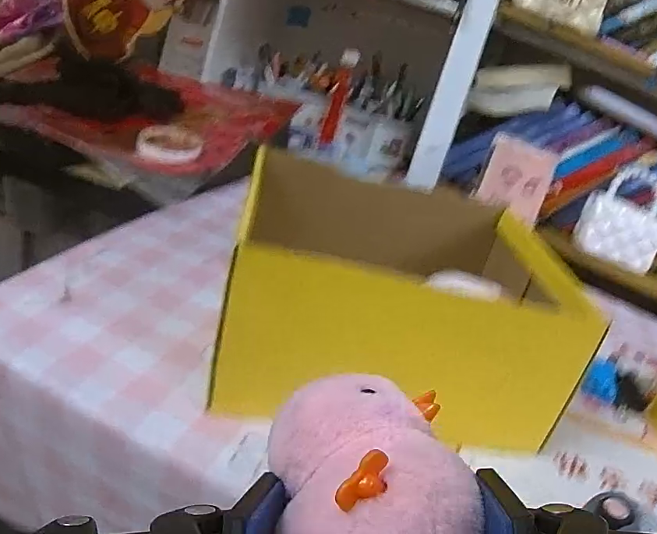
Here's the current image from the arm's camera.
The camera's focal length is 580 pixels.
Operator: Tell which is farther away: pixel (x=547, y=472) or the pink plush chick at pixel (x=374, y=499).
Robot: Between pixel (x=547, y=472) and the pink plush chick at pixel (x=374, y=499), the greater distance from the camera belongs to pixel (x=547, y=472).
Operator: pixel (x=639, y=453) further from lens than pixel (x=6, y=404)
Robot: Yes
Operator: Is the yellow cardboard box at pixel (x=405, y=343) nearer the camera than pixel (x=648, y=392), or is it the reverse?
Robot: Checking the yellow cardboard box at pixel (x=405, y=343) against pixel (x=648, y=392), the one with less depth is the yellow cardboard box at pixel (x=405, y=343).
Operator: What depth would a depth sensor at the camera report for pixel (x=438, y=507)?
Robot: From the lens, pixel (x=438, y=507) is about 109 millimeters away.
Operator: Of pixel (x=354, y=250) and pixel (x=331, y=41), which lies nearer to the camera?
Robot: Of pixel (x=354, y=250) and pixel (x=331, y=41), the one in front from the camera's view is pixel (x=354, y=250).
